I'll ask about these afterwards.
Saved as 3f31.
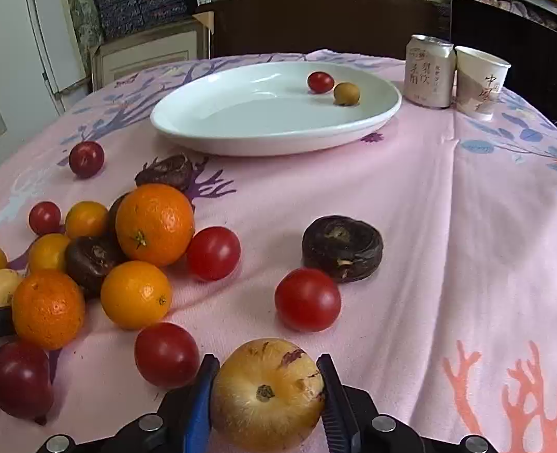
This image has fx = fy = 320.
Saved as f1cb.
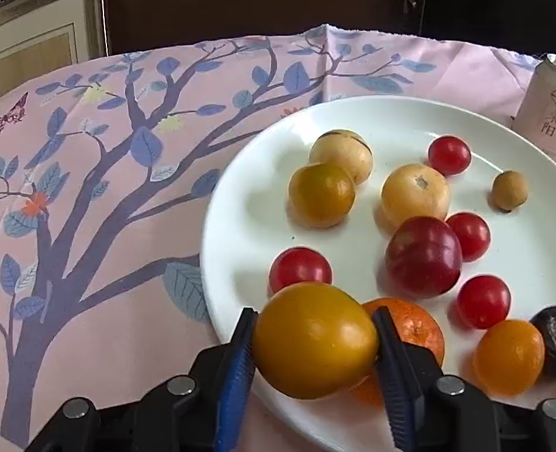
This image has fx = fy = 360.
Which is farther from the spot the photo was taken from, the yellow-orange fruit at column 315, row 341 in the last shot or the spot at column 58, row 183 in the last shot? spot at column 58, row 183 in the last shot
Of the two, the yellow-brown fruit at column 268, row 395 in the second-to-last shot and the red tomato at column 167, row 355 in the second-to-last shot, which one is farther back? red tomato
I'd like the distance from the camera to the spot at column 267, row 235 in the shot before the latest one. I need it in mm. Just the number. 195
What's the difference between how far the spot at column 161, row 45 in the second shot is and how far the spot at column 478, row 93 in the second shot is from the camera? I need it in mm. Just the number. 551
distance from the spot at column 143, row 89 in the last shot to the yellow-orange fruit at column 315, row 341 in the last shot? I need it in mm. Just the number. 324
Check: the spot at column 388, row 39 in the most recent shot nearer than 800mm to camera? Yes
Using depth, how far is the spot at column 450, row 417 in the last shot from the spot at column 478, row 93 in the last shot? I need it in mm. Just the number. 366
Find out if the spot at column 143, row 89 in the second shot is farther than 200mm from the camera Yes
